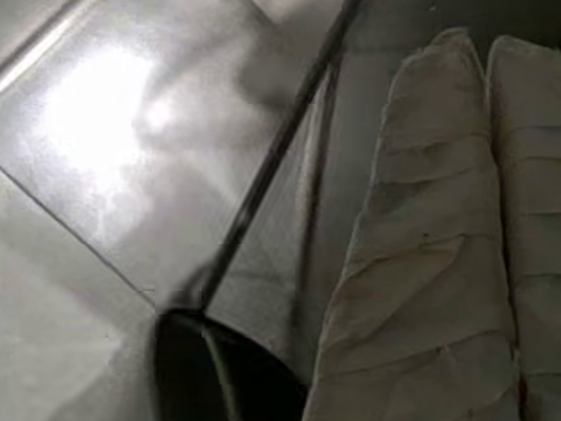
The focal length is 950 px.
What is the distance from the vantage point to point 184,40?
118.7cm

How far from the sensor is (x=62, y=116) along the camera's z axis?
3.932ft

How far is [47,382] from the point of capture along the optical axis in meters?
1.248

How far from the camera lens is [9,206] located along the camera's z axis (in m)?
1.206

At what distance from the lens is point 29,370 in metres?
1.244

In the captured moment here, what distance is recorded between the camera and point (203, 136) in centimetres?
121.0

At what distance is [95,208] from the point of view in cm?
122.3

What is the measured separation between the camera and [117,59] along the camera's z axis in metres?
1.189
